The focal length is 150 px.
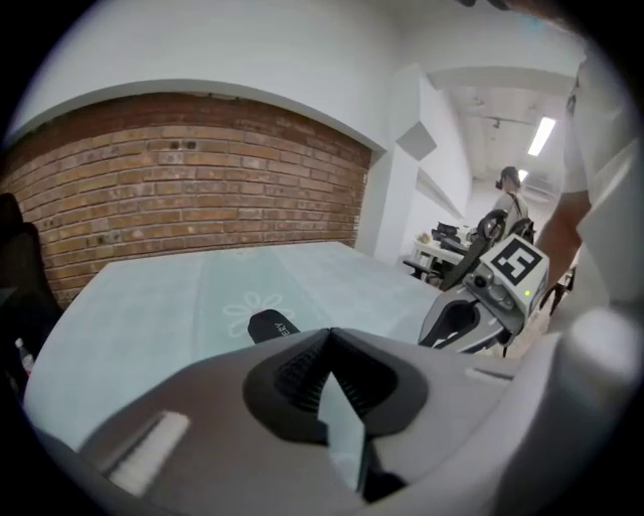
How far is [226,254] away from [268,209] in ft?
0.982

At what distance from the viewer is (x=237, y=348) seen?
0.220 meters

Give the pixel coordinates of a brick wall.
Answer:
[182, 203]

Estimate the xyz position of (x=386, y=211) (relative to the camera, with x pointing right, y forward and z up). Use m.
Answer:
(0.431, 0.975, 0.306)

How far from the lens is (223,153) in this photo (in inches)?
19.86

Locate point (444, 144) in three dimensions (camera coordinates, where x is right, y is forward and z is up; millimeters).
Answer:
(1582, 1410, 1462)

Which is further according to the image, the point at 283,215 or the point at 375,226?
the point at 375,226

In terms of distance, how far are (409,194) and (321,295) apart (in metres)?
1.109

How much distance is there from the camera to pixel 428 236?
4.742 feet

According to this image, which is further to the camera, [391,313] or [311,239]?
[311,239]

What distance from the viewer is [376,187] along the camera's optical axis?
97.5cm

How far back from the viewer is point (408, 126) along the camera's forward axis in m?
0.699

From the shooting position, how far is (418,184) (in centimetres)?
151.4

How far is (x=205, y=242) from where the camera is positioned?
587mm

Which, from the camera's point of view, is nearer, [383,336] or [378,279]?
[383,336]

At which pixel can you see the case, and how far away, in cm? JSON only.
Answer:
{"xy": [273, 326], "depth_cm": 22.2}

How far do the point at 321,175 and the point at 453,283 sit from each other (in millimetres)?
891

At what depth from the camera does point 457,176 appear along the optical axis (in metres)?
2.047

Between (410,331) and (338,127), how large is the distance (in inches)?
37.32
